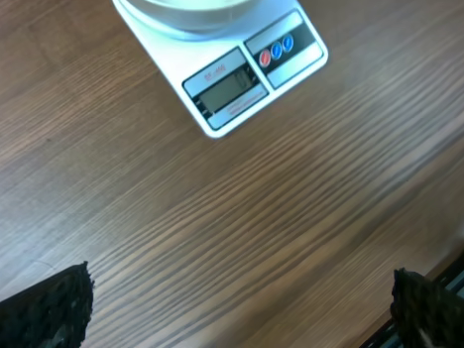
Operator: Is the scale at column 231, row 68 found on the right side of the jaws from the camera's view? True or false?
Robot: false
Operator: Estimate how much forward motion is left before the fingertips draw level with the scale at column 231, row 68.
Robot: 0.247 m in the pointing direction.
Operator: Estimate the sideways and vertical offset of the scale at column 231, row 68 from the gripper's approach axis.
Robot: Move the gripper 0.016 m left and 0.024 m up.
